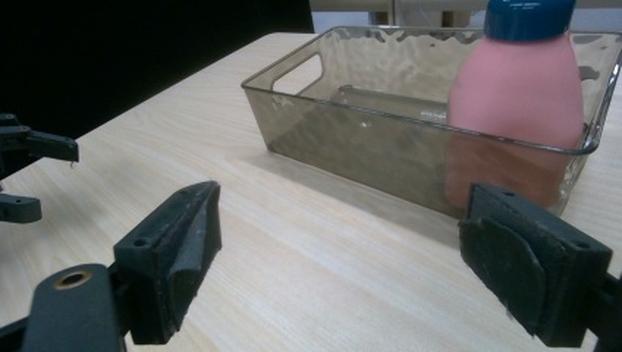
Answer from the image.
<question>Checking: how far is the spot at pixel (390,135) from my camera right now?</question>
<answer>214 mm</answer>
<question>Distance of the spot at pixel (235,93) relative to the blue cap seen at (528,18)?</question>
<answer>394 mm</answer>
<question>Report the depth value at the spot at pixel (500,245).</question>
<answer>81 mm</answer>
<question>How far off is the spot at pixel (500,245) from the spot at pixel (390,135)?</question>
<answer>141 mm</answer>
